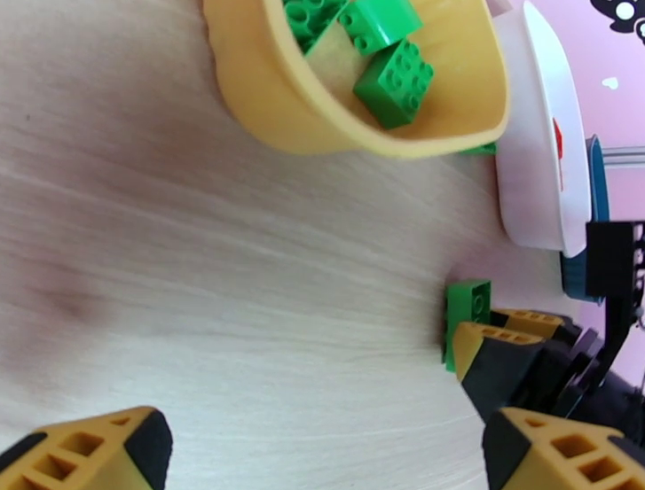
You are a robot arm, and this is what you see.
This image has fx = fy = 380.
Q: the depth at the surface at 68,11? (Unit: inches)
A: Maybe 4 in.
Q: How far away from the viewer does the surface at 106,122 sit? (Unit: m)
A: 0.12 m or so.
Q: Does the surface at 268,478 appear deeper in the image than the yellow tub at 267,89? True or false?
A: true
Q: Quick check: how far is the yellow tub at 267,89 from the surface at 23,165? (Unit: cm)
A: Somewhere around 9 cm.
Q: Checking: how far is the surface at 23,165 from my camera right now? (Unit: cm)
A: It's roughly 10 cm from the lens.
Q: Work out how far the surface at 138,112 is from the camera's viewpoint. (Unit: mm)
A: Approximately 124 mm.
